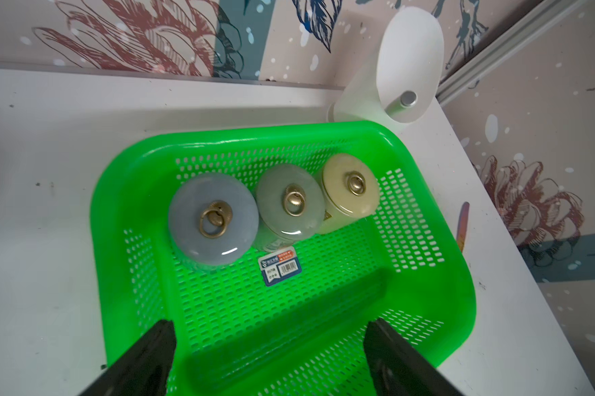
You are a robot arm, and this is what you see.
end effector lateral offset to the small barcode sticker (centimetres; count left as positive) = -1.1
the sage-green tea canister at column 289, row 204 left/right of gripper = right
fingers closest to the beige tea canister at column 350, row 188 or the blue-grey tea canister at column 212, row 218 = blue-grey tea canister
